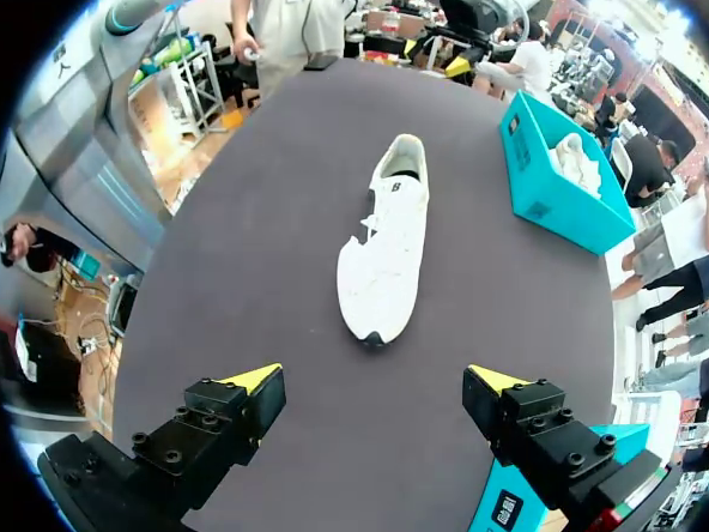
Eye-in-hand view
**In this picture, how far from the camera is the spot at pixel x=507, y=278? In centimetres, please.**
36.8 centimetres.

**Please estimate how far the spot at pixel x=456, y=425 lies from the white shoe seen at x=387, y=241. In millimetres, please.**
269 millimetres.

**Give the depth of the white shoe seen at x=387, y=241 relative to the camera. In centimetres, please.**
29.7 centimetres.

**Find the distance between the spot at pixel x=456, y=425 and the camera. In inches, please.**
10.8 inches.

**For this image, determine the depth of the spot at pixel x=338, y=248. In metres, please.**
0.377 metres.

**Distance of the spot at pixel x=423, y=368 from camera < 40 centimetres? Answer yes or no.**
Yes.

